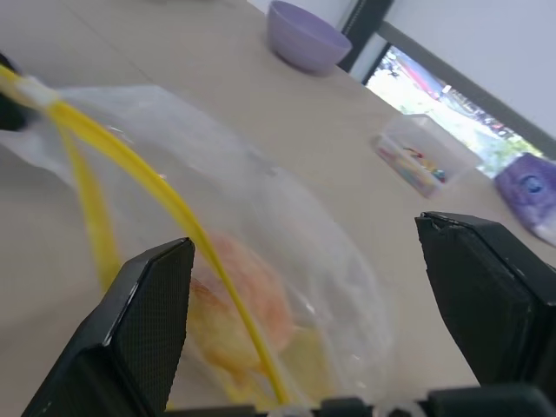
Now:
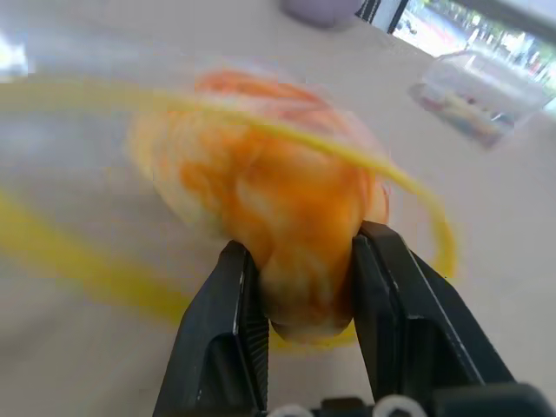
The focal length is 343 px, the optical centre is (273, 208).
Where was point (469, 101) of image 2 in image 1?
[418, 155]
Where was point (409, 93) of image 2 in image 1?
[369, 142]
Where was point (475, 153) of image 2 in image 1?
[413, 200]
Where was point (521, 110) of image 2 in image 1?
[457, 170]
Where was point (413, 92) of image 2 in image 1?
[372, 142]
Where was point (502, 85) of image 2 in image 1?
[445, 146]
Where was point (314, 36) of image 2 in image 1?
[297, 80]
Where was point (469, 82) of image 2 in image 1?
[419, 139]
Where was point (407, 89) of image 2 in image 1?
[368, 139]
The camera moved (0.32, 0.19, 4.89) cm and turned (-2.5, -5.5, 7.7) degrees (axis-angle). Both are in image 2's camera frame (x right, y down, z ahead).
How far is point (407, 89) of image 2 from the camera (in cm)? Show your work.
Same point in image 1: (368, 139)
Lens distortion: small
Without the rotation = (368, 139) rotated by (2.5, 5.5, -7.7) degrees = (394, 106)
Parallax in y = 106 - 89 = 17 px
Pixels from centre = 106 - 208 = -102 px
Depth = (focal length * move down - pixels from centre * move ahead) / parallax = (343 * 0.19 - (-102) * 4.89) / 17 = (65.17 - (-498.78)) / 17 = 563.95 / 17 = 33.2 cm
